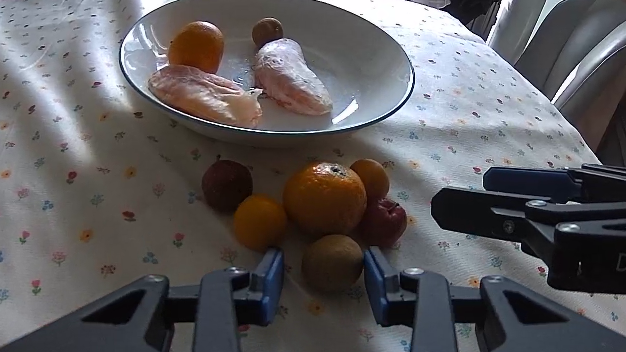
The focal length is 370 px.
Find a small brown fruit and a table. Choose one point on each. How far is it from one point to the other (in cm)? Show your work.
Small brown fruit: pixel (266, 31), depth ≈ 28.7 cm
Table: pixel (31, 134), depth ≈ 18.5 cm
Offset across the image ≈ 16.9 cm
Depth offset = 28.7 - 18.5 = 10.2 cm
Straight-line distance = √(offset across the image² + depth offset²) = √(16.9² + 10.2²) = 19.7 cm
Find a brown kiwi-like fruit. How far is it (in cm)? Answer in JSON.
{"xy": [333, 263], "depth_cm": 15.1}
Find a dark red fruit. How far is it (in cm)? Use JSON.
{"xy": [226, 185], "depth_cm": 17.7}
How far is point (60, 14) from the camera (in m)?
0.315
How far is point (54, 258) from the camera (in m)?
0.140
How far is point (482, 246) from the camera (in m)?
0.201
